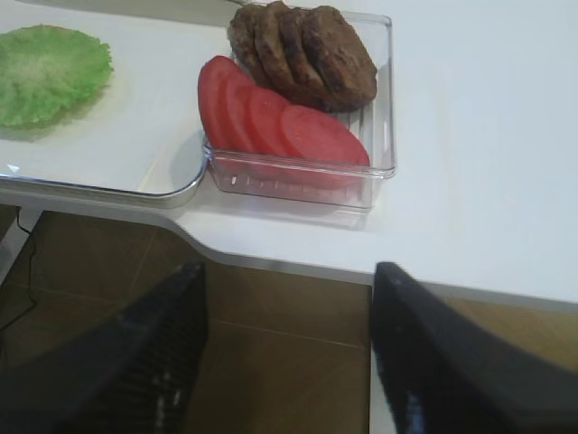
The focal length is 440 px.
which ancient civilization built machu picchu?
the inca built machu picchu in the 15th century.
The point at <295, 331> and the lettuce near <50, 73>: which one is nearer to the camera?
the lettuce near <50, 73>
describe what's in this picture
a white table seen from a gripper's camera, with a clear bin of red tomato-like slices and brown patties next to a metal-rimmed tray holding a green lettuce-like leaf.
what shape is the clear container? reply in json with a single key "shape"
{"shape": "rectangular"}
